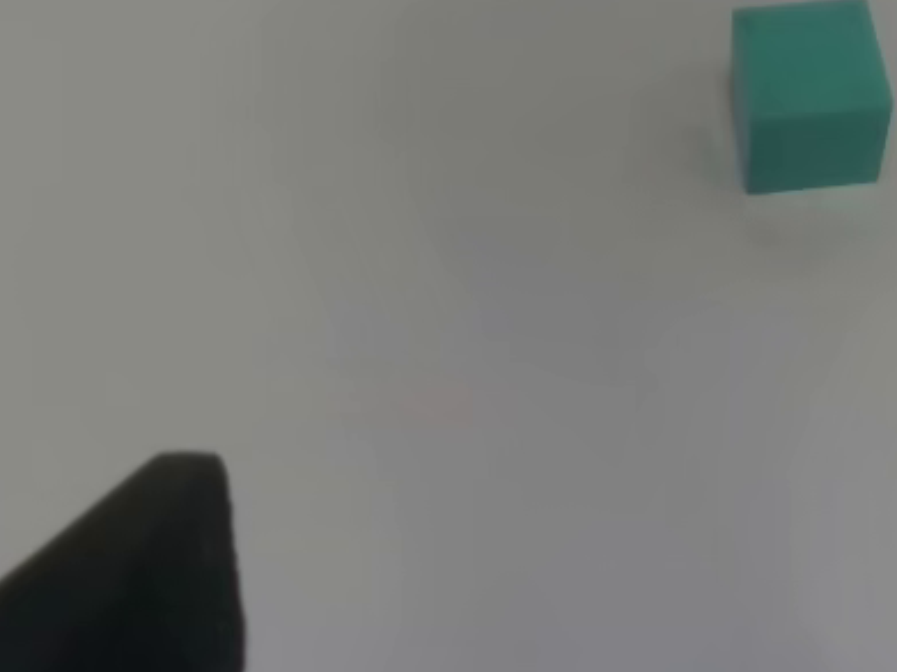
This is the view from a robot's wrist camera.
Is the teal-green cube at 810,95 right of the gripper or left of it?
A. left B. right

B

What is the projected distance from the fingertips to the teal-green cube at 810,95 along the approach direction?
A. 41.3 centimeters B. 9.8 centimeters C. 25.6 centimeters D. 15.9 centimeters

C

